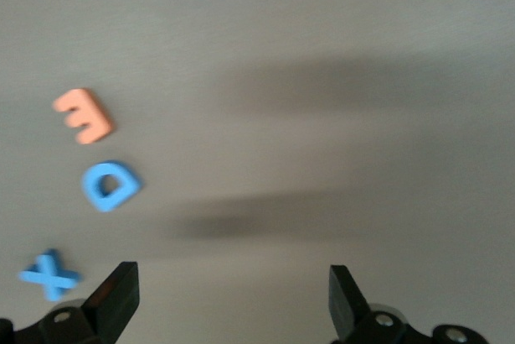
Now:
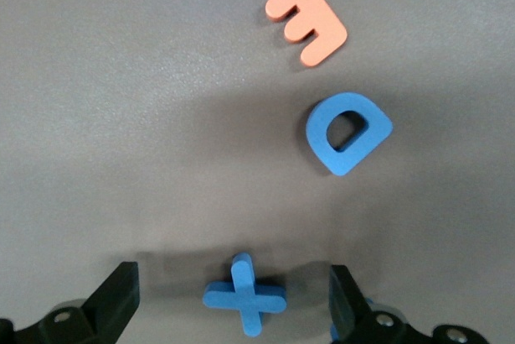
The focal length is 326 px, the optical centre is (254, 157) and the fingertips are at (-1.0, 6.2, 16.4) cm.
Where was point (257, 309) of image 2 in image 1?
[56, 285]
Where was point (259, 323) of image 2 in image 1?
[56, 293]
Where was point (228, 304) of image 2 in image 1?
[35, 280]
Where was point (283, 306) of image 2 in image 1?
[75, 284]
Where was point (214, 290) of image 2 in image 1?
[26, 270]
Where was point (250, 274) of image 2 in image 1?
[50, 264]
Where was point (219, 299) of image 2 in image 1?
[29, 276]
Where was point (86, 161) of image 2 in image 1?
out of view
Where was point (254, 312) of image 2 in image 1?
[53, 286]
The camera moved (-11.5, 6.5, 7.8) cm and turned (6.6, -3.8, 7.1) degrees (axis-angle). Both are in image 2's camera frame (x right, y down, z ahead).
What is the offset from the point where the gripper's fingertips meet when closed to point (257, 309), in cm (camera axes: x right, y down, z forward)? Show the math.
Same point in image 1: (56, 285)
Lens distortion: small
Without the rotation = (56, 285) rotated by (-6.6, 3.8, -7.1) degrees = (94, 348)
Shift in x = 94 - 257 = -163 px
Pixels from centre = 94 - 254 = -160 px
Depth = (focal length * move right - pixels from centre * move ahead) / shift = (326 * (-11.5) - (-160) * 7.8) / (-163) = (-3749 - (-1248)) / (-163) = -2501 / (-163) = 15.3 cm
Right of the camera = (x - centre x) * depth / focal length = (257 - 254) * 15.3 / 326 = 0.1 cm
Down from the camera = (y - centre y) * depth / focal length = (309 - 157) * 15.3 / 326 = 7.1 cm
Offset = (right, down, depth) - fingertips = (0.1, 7.1, 15.3) - (-1.0, 6.2, 16.4) = (1.1, 0.9, -1.1) cm
Would the fingertips close on that exact spot? yes
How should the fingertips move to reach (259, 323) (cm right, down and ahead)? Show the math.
Same point in image 1: (56, 293)
Lens distortion: small
Without the rotation = (56, 293) rotated by (-6.6, 3.8, -7.1) degrees = (94, 357)
Shift in x = 94 - 259 = -165 px
Pixels from centre = 94 - 254 = -160 px
Depth = (focal length * move right - pixels from centre * move ahead) / shift = (326 * (-11.5) - (-160) * 7.8) / (-165) = (-3749 - (-1248)) / (-165) = -2501 / (-165) = 15.2 cm
Right of the camera = (x - centre x) * depth / focal length = (259 - 254) * 15.2 / 326 = 0.2 cm
Down from the camera = (y - centre y) * depth / focal length = (323 - 157) * 15.2 / 326 = 7.7 cm
Offset = (right, down, depth) - fingertips = (0.2, 7.7, 15.2) - (-1.0, 6.2, 16.4) = (1.2, 1.5, -1.2) cm
Would the fingertips close on that exact spot? maybe
